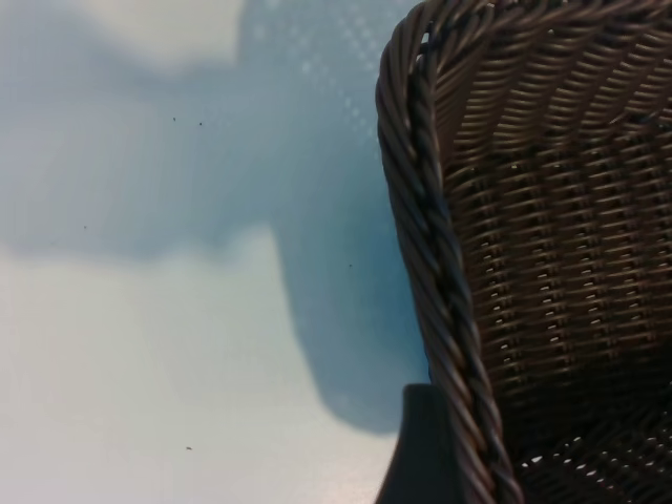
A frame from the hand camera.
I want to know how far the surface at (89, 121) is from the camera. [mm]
Close to 140 millimeters.

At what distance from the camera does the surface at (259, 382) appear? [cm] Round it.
The camera is 15 centimeters from the surface at (259, 382).

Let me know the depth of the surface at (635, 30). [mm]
Its depth is about 137 millimeters.

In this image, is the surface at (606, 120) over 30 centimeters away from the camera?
No

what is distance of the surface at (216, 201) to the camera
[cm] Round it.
Maybe 15 centimeters.

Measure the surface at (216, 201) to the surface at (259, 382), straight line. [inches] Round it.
Best guess: 2 inches.

